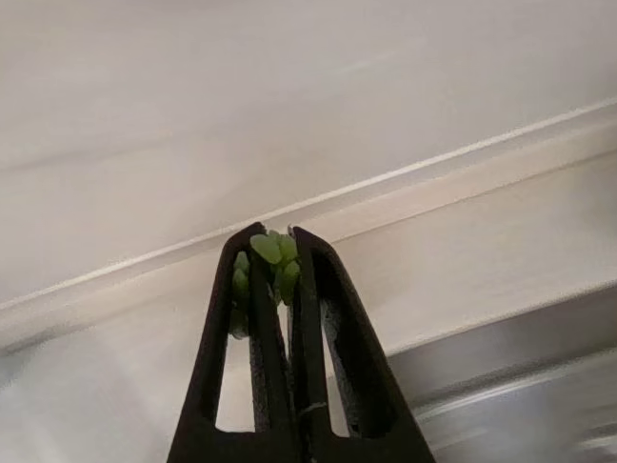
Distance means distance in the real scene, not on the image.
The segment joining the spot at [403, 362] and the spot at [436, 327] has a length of 0.033 meters.
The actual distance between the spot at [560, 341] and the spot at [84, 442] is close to 0.333 meters.
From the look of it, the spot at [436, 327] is 0.434 meters from the camera.
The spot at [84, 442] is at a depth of 0.387 meters.
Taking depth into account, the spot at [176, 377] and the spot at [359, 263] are 0.146 meters apart.
